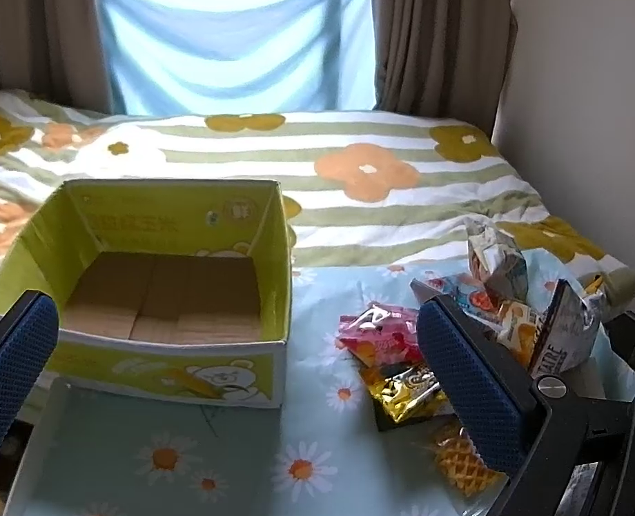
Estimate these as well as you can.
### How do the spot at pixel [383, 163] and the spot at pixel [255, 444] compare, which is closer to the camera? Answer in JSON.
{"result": "spot at pixel [255, 444]"}

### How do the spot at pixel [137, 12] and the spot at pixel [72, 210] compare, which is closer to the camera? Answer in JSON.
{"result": "spot at pixel [72, 210]"}

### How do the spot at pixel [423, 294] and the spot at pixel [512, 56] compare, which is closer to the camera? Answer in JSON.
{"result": "spot at pixel [423, 294]"}

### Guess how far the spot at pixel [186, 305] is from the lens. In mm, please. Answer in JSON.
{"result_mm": 517}

